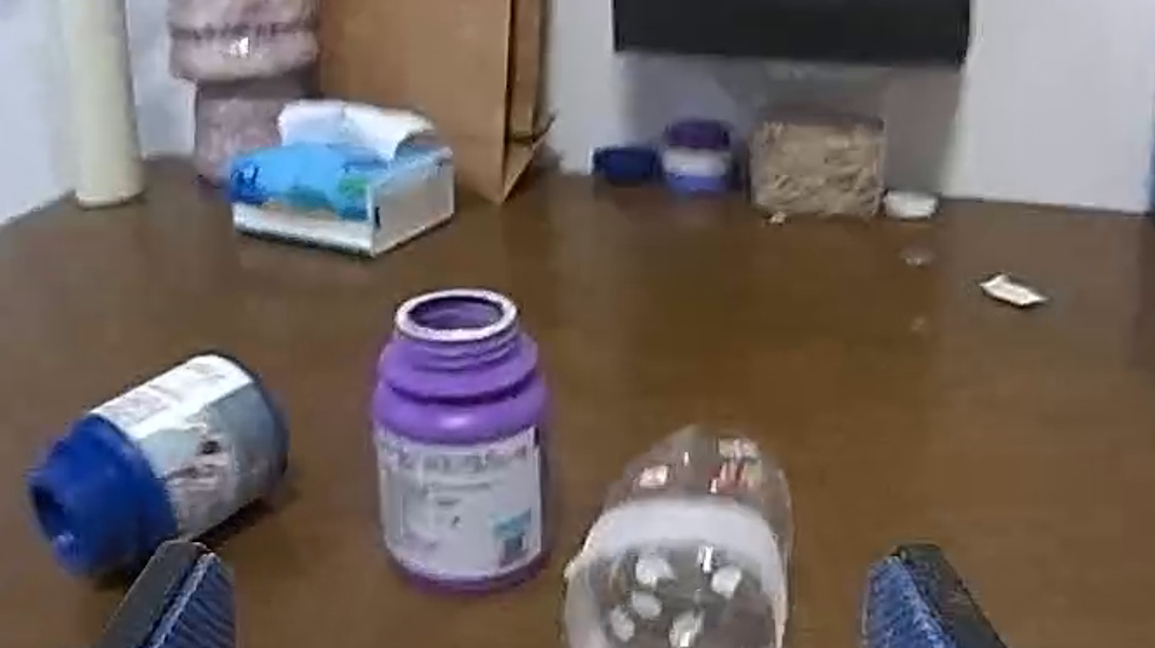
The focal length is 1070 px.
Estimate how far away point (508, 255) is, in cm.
71.4
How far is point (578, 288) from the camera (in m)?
0.657
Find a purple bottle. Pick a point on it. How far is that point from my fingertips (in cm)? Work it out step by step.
Where the fingertips would meet: at (560, 566), depth: about 12.9 cm
Purple bottle: at (456, 380), depth: about 35.6 cm
Forward = object depth - fingertip depth = 35.6 - 12.9 = 22.7 cm
Right of the fingertips: about -3.3 cm
Down from the fingertips: about 0.0 cm
Total distance = sqrt(forward^2 + right^2 + down^2) = sqrt(22.7^2 + (-3.3)^2 + 0.0^2) = 22.9 cm
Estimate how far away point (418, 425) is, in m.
0.358
